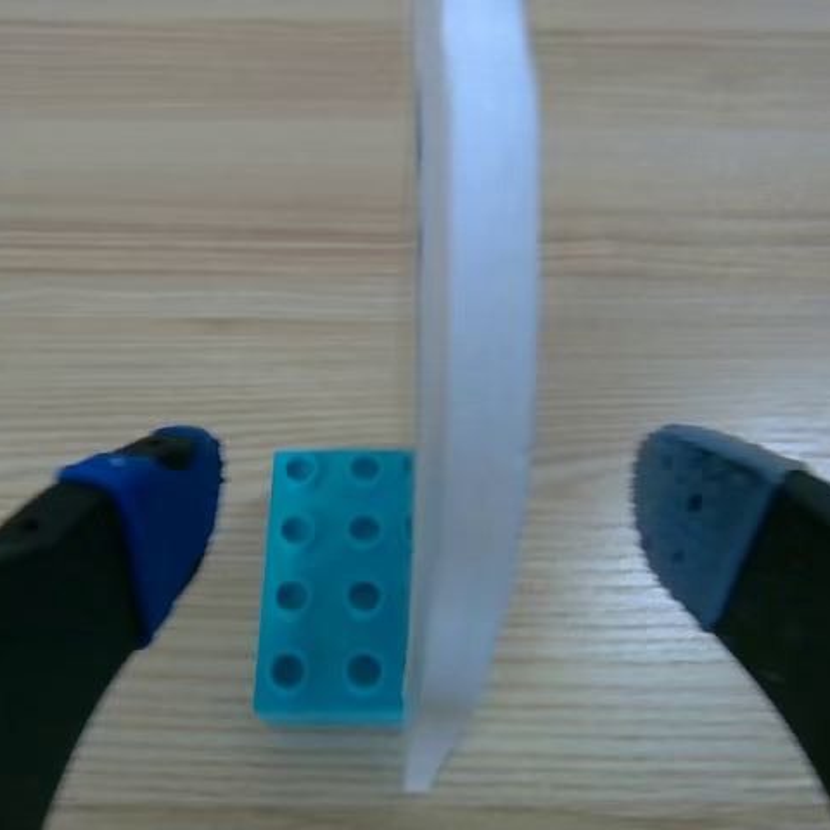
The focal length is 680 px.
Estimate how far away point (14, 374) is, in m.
0.21
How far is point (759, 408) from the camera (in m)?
0.21
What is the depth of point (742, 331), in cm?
22.6
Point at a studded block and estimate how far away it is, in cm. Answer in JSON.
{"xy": [338, 590], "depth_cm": 14.6}
